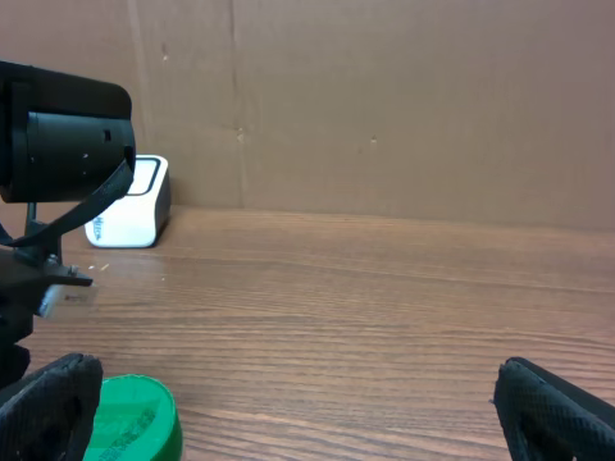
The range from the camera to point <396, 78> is 21.3 inches.
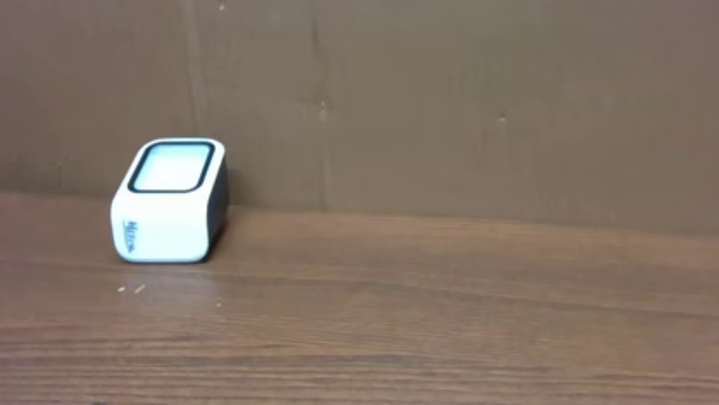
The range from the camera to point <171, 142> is 23.7 inches.
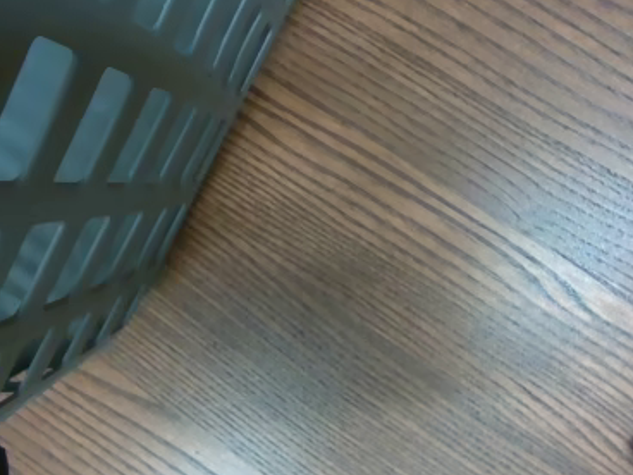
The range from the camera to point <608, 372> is 9.3 inches.
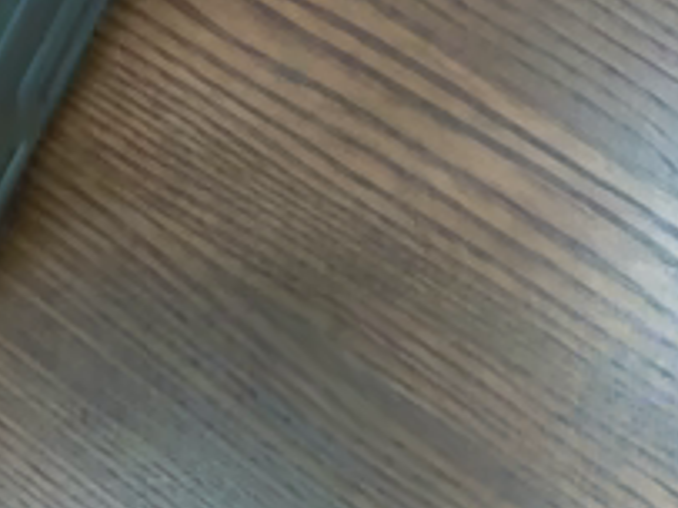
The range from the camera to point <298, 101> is 9.9 inches.
